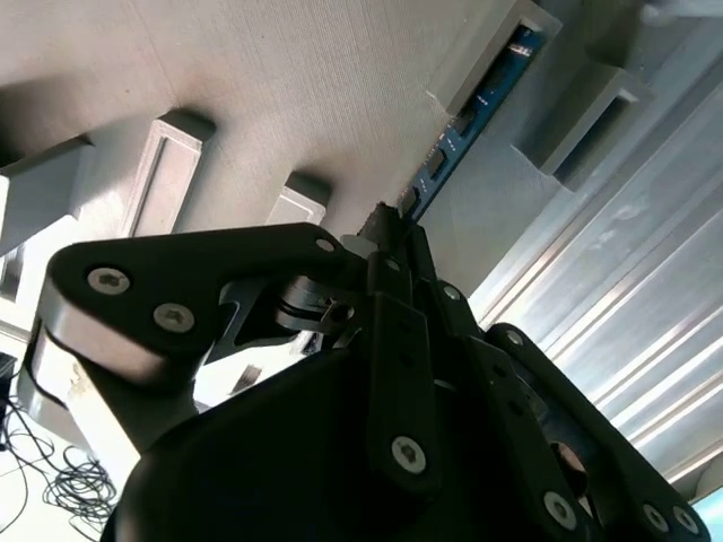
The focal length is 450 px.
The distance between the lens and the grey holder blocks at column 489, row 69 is 13 cm.
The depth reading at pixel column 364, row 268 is 12 cm.
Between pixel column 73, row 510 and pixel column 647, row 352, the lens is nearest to pixel column 647, row 352.
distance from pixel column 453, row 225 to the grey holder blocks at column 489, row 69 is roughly 6 cm
